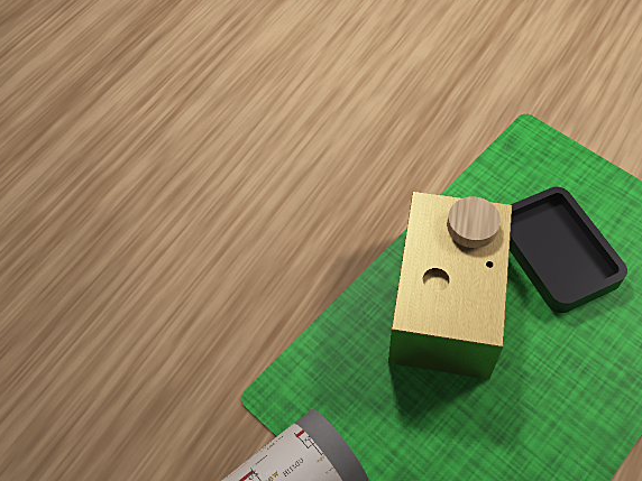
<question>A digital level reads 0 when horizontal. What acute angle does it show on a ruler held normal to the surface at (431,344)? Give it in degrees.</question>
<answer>0</answer>
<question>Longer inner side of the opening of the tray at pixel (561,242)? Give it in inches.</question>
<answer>3</answer>
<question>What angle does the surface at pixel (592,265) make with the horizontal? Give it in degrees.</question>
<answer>0</answer>
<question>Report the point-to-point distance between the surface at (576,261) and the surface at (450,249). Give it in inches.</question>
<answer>5</answer>
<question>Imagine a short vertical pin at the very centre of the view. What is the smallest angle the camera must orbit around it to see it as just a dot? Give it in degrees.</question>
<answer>31</answer>
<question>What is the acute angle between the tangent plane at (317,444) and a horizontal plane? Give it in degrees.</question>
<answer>6</answer>
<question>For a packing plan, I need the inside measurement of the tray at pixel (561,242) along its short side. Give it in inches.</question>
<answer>2</answer>
